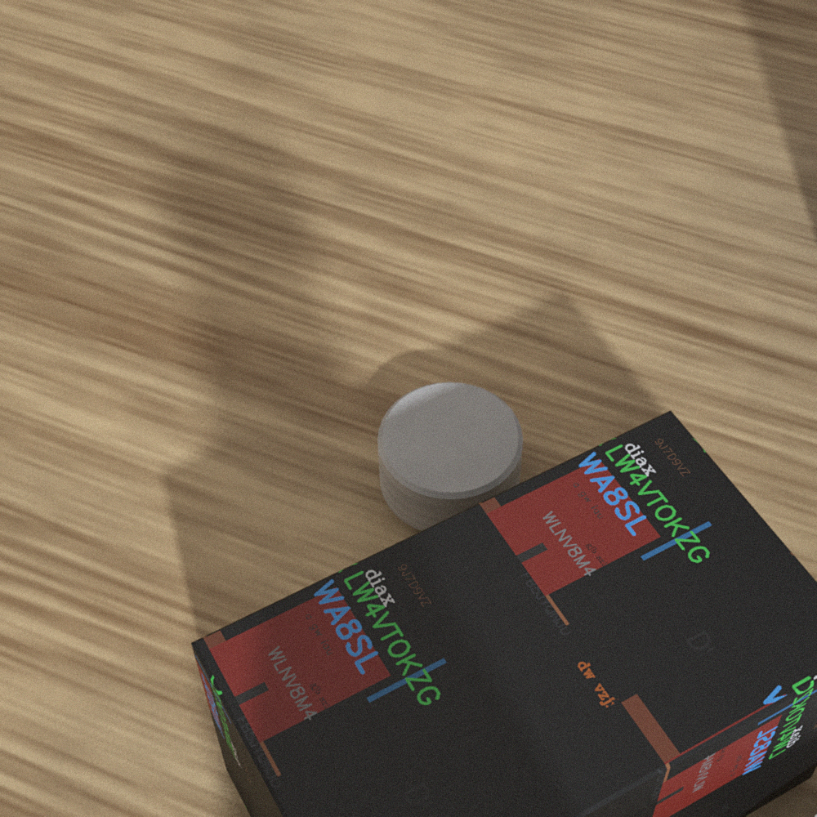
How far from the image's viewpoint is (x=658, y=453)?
1.096 ft

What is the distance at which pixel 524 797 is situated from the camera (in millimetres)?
284

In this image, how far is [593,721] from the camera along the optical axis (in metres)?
0.294

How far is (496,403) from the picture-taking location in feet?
1.319

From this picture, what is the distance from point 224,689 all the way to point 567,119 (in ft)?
0.899

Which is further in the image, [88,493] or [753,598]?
[88,493]

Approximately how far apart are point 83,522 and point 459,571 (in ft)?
0.444

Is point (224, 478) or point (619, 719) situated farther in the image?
point (224, 478)

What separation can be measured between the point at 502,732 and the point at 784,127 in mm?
285

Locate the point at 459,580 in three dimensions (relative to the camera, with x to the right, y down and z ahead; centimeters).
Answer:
(1.1, 3.7, 31.4)

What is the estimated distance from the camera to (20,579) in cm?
39.4

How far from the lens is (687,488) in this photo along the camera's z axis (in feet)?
1.076

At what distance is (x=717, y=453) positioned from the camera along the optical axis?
416mm

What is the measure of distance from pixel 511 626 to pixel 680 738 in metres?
0.042

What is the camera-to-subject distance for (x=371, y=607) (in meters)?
0.311

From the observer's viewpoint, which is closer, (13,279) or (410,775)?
(410,775)

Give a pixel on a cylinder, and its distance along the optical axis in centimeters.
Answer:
[447,452], 39.2 centimeters

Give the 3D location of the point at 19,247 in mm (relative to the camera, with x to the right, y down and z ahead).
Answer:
(-126, -52, 470)
